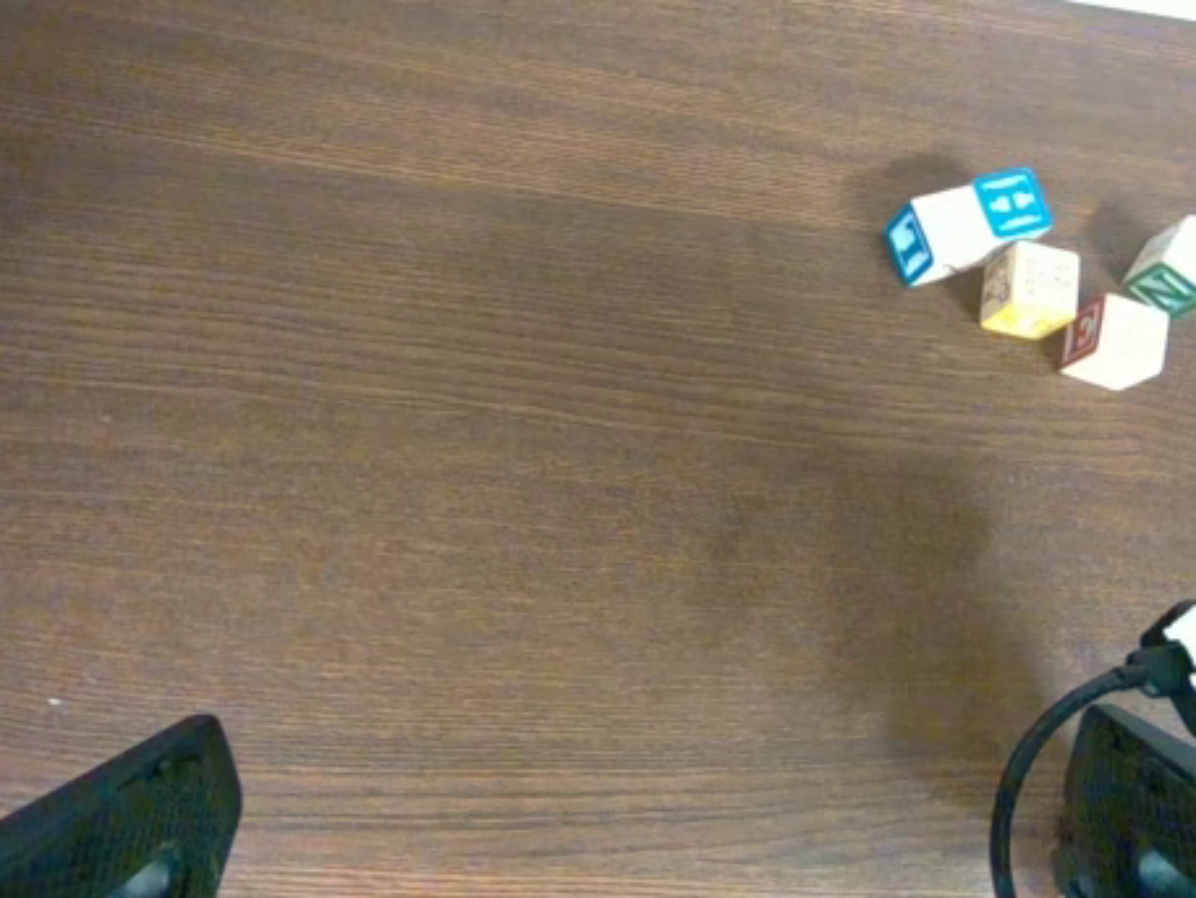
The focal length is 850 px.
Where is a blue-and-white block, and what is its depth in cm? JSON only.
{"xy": [956, 223], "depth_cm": 37.2}
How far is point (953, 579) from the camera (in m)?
0.368
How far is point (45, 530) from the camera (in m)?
0.322
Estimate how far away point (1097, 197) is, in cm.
42.2
